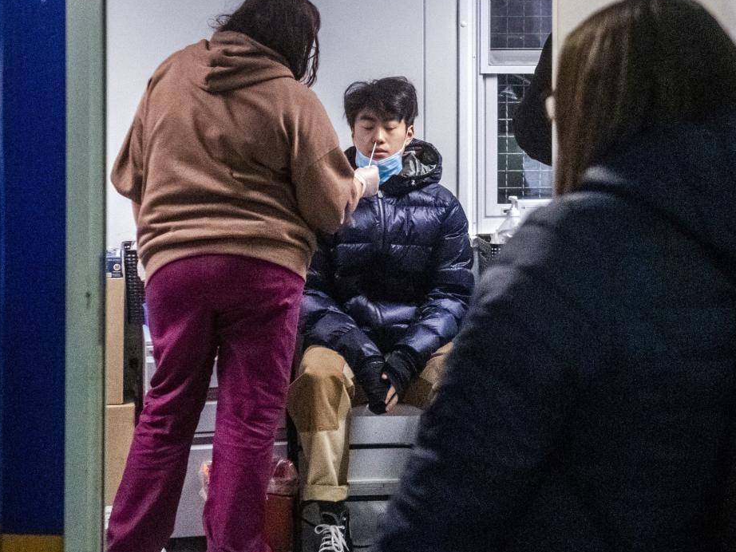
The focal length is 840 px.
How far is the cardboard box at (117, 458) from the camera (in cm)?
288.7
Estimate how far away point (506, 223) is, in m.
3.363
